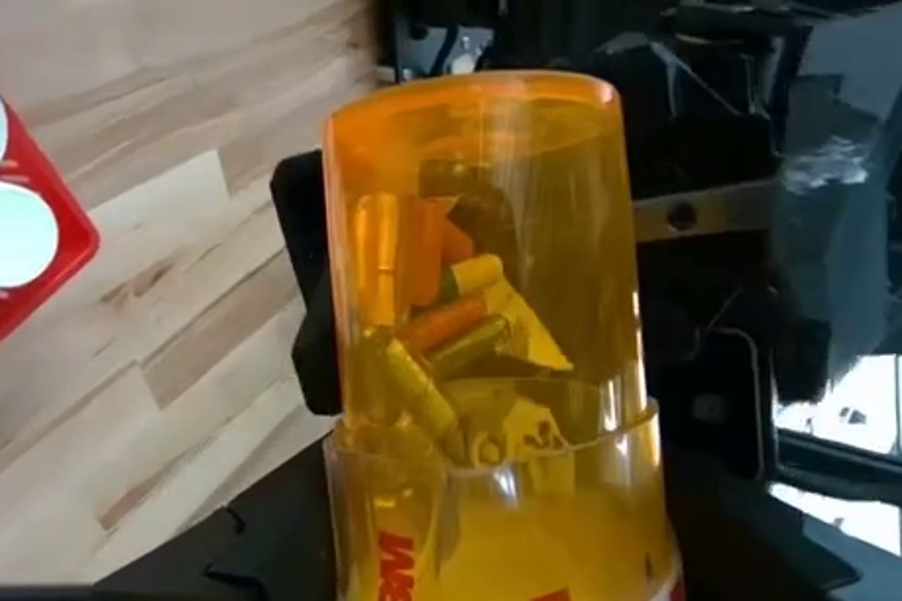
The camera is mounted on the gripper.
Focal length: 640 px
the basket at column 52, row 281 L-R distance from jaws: Left by 16.9 cm
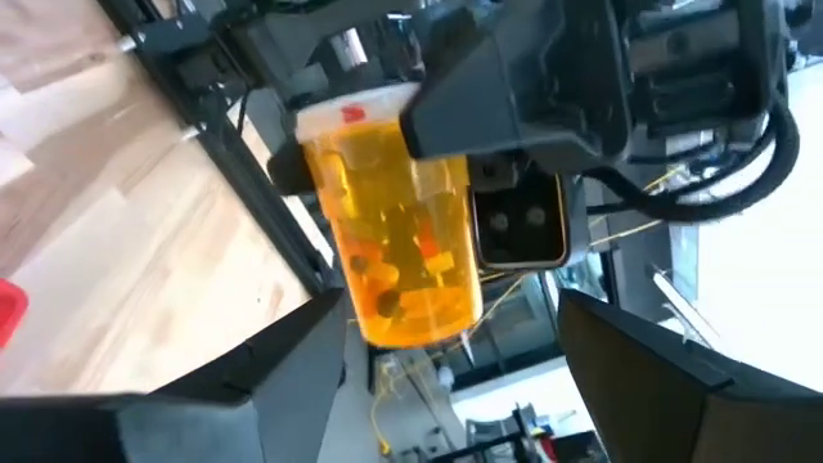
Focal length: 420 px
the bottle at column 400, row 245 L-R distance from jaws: Left by 1.6 cm
